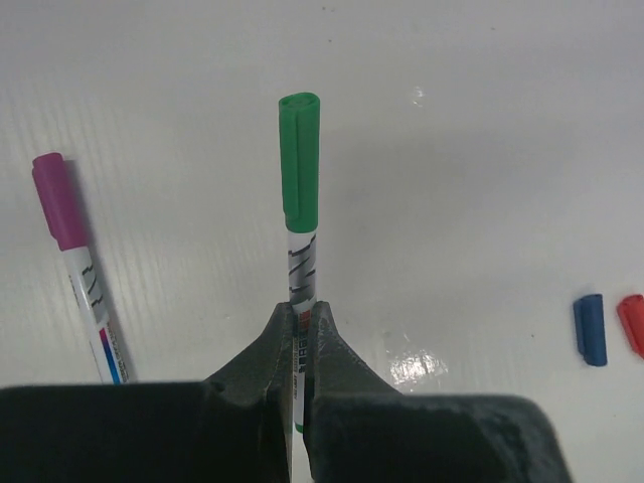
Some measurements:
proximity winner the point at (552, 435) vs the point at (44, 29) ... the point at (552, 435)
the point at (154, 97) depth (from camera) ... 18 cm
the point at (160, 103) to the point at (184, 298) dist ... 9 cm
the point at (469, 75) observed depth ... 21 cm
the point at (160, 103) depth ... 18 cm
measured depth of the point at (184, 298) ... 19 cm
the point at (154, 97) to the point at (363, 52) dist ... 11 cm
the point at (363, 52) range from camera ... 20 cm
